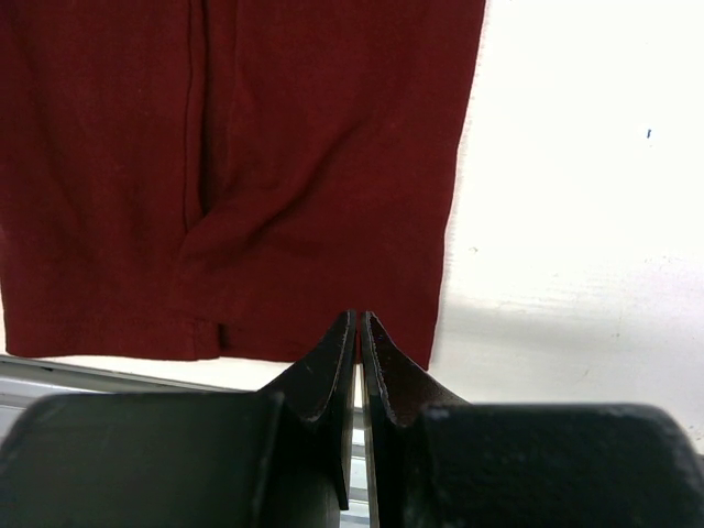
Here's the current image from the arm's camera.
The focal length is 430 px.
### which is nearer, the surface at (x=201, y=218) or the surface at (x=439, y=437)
The surface at (x=439, y=437).

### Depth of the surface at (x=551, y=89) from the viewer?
About 197 millimeters.

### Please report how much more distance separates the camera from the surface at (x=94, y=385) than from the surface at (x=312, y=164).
About 48 millimeters.

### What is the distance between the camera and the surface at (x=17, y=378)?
About 247 millimeters.

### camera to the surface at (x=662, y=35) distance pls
About 190 millimeters.

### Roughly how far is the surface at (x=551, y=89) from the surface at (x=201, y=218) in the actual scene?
About 175 millimeters.

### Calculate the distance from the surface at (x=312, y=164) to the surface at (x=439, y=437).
About 180 millimeters.

